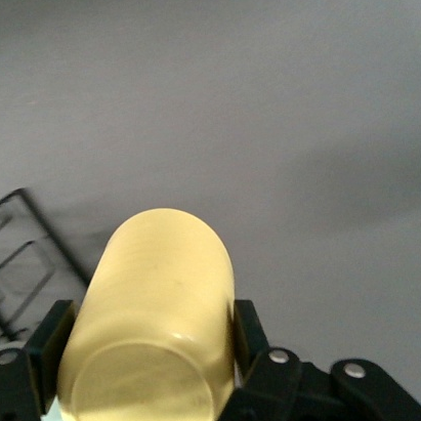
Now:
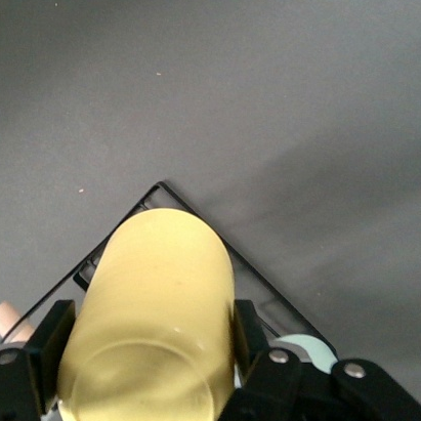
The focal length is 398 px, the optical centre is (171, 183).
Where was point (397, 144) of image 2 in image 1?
[205, 206]
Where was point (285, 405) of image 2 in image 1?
on the gripper
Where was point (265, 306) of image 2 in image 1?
hidden
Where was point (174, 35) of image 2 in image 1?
[50, 74]
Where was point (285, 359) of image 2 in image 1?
on the gripper
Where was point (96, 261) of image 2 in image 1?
out of view
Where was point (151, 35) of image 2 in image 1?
[31, 69]
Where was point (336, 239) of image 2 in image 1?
hidden
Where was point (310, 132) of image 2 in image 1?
[143, 180]
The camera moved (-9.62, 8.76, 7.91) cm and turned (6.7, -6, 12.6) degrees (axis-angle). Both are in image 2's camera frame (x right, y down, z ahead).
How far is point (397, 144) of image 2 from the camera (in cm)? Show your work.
Same point in image 1: (205, 206)
Lens distortion: small
Corrected for the turn = (205, 206) rotated by (-6.7, 6, -12.6) degrees = (257, 241)
Shift in x = 257 − 397 = -140 px
Pixels from centre = 257 − 171 = 86 px
Depth = (focal length × move right − pixels from centre × move ahead) / shift = (398 × (-9.62) − 86 × 7.91) / (-140) = (-3828.76 − 680.26) / (-140) = -4509.02 / (-140) = 32.2 cm
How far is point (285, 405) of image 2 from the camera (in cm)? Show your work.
Same point in image 1: it moves with the camera, so can't triangulate
Depth ≈ 8.7 cm
